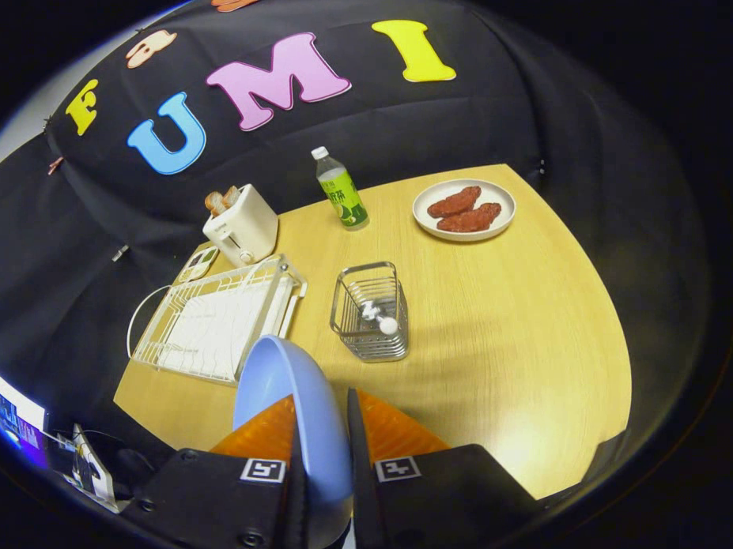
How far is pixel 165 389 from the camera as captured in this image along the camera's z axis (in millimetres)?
378

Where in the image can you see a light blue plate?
(285,389)

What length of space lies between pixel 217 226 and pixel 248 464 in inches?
21.33

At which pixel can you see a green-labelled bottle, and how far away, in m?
[341,189], 0.462 m

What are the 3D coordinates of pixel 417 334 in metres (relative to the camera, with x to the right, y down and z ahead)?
(0.067, 0.086, 0.317)

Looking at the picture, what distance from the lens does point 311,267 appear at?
0.506 meters

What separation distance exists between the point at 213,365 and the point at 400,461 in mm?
449

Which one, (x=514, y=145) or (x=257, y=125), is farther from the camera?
(x=514, y=145)

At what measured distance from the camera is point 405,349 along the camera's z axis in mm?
284

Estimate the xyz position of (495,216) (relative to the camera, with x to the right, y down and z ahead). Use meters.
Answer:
(0.234, -0.120, 0.415)

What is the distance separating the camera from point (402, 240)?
469 mm

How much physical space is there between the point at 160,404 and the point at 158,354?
0.554ft

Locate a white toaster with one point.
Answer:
(242, 225)

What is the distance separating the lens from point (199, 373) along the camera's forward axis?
15.00 inches

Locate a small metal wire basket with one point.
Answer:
(370, 311)

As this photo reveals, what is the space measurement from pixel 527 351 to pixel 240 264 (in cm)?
59.6

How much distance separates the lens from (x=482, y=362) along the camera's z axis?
254mm

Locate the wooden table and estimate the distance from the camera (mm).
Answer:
(515,332), 265 mm

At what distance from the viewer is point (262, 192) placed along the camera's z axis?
712 millimetres

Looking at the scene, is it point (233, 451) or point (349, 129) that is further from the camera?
point (349, 129)

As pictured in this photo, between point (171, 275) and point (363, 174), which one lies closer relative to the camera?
point (363, 174)

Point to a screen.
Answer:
(14,412)

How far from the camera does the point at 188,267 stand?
692 mm
